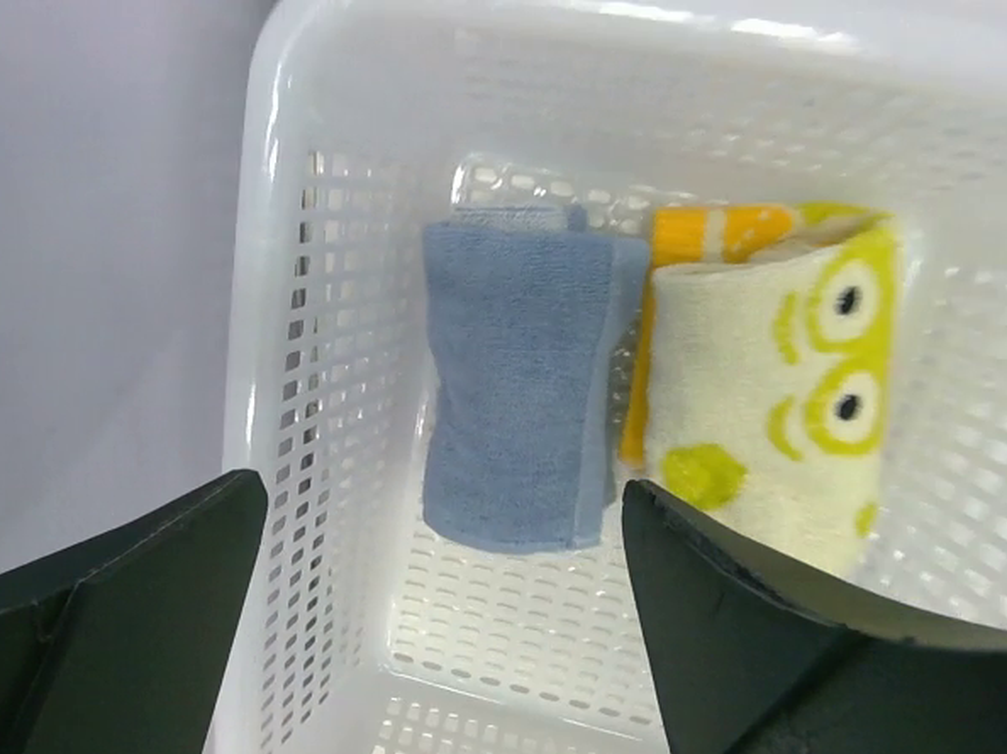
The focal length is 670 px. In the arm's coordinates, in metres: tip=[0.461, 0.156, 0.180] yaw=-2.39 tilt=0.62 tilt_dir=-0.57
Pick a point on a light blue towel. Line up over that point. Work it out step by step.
Light blue towel: pixel (517, 382)
Going straight down, the gripper lands at: (501, 387)
Error right in the image ≈ 0.006 m
Error up in the image ≈ 0.002 m
Image right, in the arm's axes = (cos(yaw), sin(yaw)) = (cos(-2.39), sin(-2.39)) = (-0.731, -0.683)
Image up, in the arm's axes = (-sin(yaw), cos(yaw)) = (0.683, -0.731)
Move = error right × image right + error up × image up = 0.006 × (-0.731, -0.683) + 0.002 × (0.683, -0.731) = (-0.003, -0.006) m
Goal = tip + move = (0.461, 0.156) + (-0.003, -0.006) = (0.458, 0.150) m
Length of the move = √((-0.003)² + (-0.006)²) = 0.007 m
Lined up to begin with (within 0.02 m)? 0.007 < 0.02, so yes
